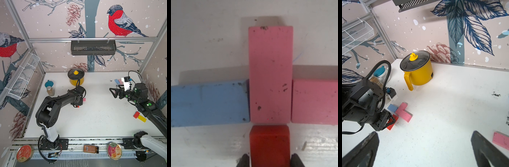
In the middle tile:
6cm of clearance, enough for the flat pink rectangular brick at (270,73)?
yes
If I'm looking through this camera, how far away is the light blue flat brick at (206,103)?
The light blue flat brick at (206,103) sits 8.6cm from the camera.
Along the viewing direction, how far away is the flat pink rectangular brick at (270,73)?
In camera coordinates, the flat pink rectangular brick at (270,73) has a depth of 7.9cm.
